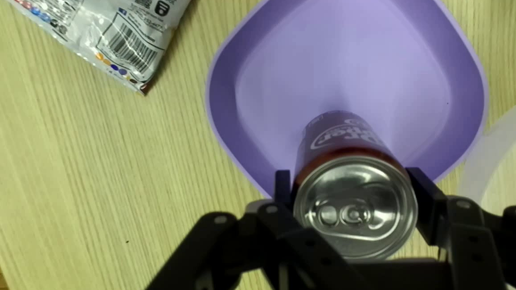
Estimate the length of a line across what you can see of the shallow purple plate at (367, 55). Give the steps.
Actual size ≈ 20.0 cm
Opposite edges: (206, 100), (484, 76)
Size in pixels = √((484 − 206)² + (100 − 76)²) = 279 px
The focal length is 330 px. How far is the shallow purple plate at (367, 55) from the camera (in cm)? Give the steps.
Depth = focal length × actual size ÷ size in pixels = 330 × 20.0 ÷ 279 = 23.7 cm
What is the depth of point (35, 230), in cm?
30.9
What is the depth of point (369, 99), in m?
0.263
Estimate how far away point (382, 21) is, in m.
0.249
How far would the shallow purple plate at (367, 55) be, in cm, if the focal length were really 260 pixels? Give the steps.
Depth = focal length × actual size ÷ size in pixels = 260 × 20.0 ÷ 279 = 18.6 cm
